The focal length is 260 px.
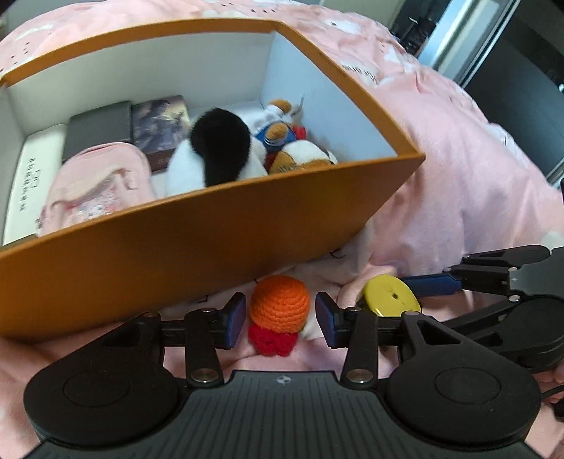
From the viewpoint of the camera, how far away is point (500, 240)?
16.0 centimetres

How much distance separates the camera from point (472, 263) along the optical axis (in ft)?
0.53

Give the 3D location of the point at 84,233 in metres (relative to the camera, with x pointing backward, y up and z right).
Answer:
(-0.071, 0.001, -0.067)

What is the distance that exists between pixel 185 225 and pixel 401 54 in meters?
1.04

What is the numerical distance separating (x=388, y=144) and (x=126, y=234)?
15.8cm

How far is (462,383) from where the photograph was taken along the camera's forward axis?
47mm

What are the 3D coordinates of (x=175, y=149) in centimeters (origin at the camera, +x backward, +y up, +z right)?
(-20.8, 7.6, -9.4)

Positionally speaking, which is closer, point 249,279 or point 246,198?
point 246,198

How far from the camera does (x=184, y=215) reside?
0.09 meters

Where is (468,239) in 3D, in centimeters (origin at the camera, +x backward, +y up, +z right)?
(-16.8, -0.3, 14.5)

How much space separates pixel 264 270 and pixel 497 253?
184 millimetres

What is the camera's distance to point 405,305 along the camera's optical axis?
17.7 centimetres

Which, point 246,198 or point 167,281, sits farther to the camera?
point 167,281

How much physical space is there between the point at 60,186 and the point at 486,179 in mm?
326

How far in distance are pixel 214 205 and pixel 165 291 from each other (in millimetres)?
77

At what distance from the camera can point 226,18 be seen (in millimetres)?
185

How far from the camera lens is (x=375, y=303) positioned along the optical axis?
0.582 feet

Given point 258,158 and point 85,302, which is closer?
point 85,302

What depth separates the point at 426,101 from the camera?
215 millimetres

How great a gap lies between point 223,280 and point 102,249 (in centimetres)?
9.3

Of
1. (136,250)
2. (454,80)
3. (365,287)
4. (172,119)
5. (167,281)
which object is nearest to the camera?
(136,250)

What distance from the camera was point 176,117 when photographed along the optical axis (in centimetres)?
22.6

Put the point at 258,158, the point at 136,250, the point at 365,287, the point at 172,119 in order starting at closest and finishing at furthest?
1. the point at 136,250
2. the point at 258,158
3. the point at 365,287
4. the point at 172,119
